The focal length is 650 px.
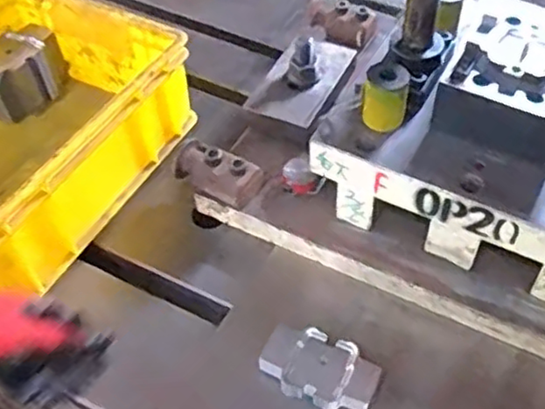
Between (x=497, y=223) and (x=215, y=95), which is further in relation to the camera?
(x=215, y=95)

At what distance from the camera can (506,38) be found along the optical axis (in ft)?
2.014

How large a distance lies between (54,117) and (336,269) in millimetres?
475

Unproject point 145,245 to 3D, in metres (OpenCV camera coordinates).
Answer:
(-0.138, 0.045, 0.746)

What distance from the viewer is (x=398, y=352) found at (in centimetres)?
62.9

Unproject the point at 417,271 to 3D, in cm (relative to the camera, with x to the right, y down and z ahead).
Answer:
(14.5, 6.7, 63.8)

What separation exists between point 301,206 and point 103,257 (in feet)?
0.731

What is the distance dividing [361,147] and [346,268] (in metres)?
0.129

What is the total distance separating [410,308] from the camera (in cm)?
64.9

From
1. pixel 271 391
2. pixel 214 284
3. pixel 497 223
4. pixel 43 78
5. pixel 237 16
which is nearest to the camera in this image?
pixel 497 223

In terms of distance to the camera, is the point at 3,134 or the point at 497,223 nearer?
the point at 497,223

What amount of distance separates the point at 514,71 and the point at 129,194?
45.0cm

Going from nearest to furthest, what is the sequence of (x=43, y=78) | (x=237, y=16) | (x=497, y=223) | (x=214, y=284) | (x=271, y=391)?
(x=497, y=223)
(x=271, y=391)
(x=214, y=284)
(x=43, y=78)
(x=237, y=16)

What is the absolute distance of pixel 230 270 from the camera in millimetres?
707

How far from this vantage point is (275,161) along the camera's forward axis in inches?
30.41

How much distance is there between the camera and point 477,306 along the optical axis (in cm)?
61.6

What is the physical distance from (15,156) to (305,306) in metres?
0.485

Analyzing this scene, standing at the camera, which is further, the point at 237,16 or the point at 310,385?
the point at 237,16

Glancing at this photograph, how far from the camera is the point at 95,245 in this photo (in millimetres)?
746

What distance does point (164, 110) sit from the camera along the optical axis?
0.802m

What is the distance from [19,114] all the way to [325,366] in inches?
21.91

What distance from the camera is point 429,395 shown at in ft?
1.987

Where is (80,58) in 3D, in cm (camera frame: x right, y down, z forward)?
(-24.6, -19.1, 87.9)
